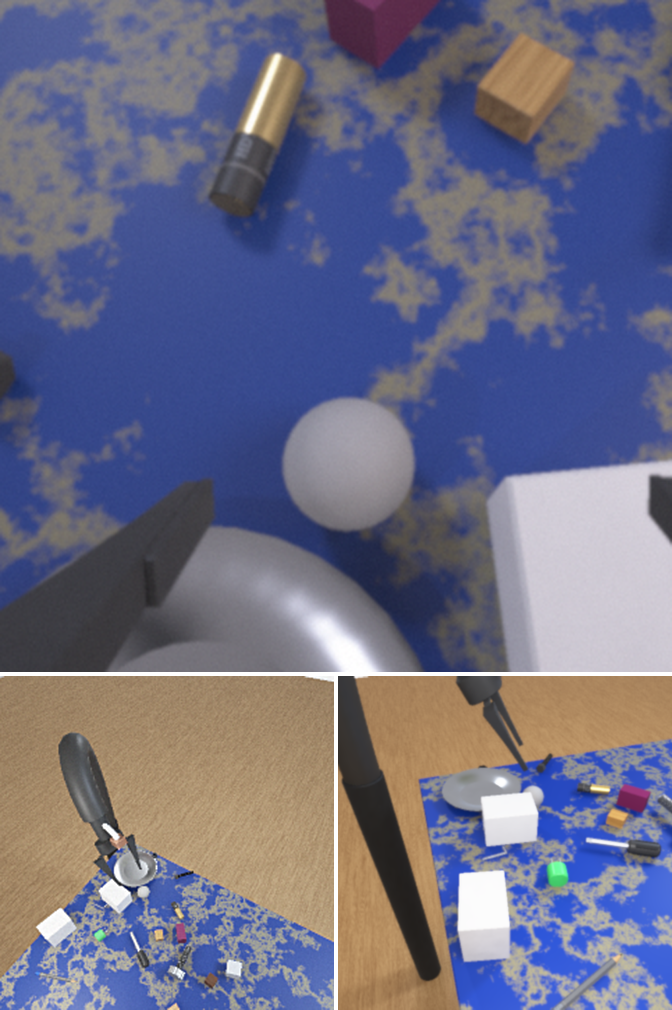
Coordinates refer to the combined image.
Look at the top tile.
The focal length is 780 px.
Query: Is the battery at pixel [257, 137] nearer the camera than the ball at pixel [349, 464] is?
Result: No
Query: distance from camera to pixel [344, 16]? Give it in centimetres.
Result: Looking through the camera, pixel [344, 16] is about 31.3 centimetres away.
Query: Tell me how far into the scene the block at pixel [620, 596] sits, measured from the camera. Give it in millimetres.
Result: From the lens, the block at pixel [620, 596] is about 196 millimetres away.
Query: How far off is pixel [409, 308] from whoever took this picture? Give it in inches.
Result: From where the picture was taken, pixel [409, 308] is about 11.5 inches away.
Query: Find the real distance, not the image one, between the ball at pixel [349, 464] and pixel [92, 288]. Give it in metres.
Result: From the ball at pixel [349, 464] to pixel [92, 288] it is 0.135 metres.
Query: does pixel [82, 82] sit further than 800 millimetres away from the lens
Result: No
